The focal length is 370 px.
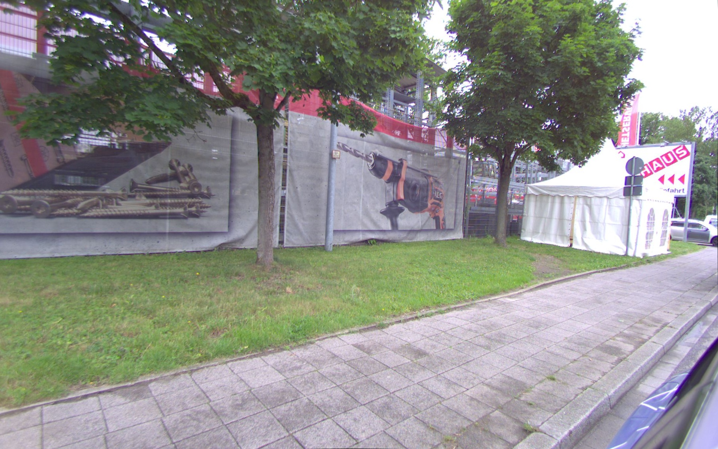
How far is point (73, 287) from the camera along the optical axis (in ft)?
15.1

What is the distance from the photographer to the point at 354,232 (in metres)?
10.9

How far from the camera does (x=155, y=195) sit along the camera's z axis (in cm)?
745

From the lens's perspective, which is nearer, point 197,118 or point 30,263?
point 197,118

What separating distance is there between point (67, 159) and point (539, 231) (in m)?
15.3

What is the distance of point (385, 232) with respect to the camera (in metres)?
11.6

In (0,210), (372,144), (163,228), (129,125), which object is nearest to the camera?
(129,125)

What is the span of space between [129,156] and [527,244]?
42.3 feet

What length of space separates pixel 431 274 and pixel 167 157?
5.79 metres

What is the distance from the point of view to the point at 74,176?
6.61 metres

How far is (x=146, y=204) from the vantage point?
7343 mm

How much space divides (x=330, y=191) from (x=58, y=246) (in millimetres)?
5565

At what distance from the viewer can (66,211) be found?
657 cm

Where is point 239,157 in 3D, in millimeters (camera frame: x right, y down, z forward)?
(-2623, -1379, 8514)

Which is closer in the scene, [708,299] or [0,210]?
[0,210]

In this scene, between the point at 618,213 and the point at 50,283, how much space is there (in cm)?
1549

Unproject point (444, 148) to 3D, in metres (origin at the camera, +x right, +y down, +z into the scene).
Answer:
(3.21, -2.47, 13.27)

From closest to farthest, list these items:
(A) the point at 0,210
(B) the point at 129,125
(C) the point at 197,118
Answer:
(B) the point at 129,125 → (C) the point at 197,118 → (A) the point at 0,210

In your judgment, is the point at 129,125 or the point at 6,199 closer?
the point at 129,125

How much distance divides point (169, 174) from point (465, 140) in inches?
364

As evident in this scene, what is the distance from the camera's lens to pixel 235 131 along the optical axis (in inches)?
332

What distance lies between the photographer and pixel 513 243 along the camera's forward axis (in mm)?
14225

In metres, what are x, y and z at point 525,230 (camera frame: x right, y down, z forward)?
(7.17, 0.42, 15.54)
